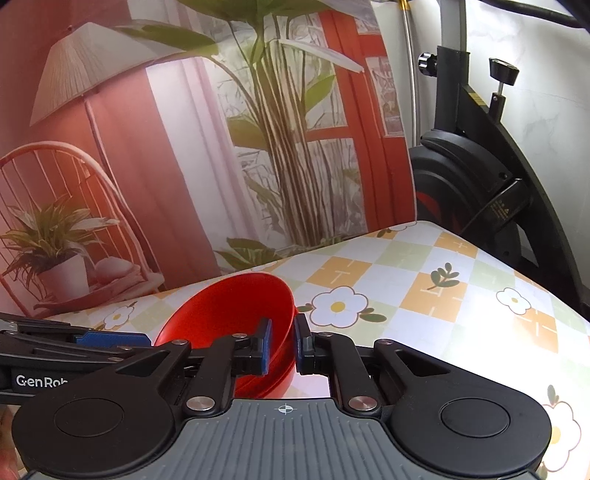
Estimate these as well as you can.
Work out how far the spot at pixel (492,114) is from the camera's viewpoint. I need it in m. approximately 0.316m
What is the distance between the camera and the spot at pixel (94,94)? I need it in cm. approximately 29.5cm
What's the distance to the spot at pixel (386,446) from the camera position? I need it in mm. approximately 42mm
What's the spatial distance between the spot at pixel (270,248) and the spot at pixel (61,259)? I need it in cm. approximately 42.9cm
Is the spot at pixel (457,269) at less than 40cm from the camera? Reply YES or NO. YES
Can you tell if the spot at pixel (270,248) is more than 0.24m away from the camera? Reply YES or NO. YES
